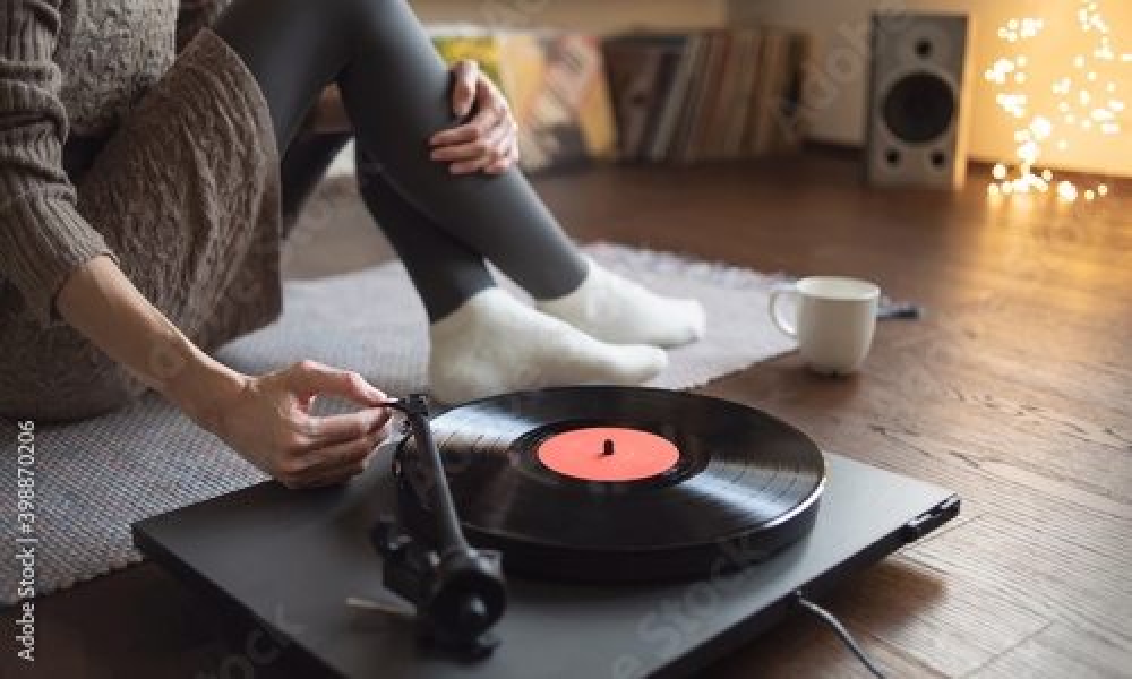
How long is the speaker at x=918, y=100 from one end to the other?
~1.0 feet
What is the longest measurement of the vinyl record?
~1.0 feet
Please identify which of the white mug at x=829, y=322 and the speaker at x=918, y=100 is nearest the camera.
the white mug
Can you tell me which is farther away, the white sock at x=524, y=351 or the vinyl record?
the white sock
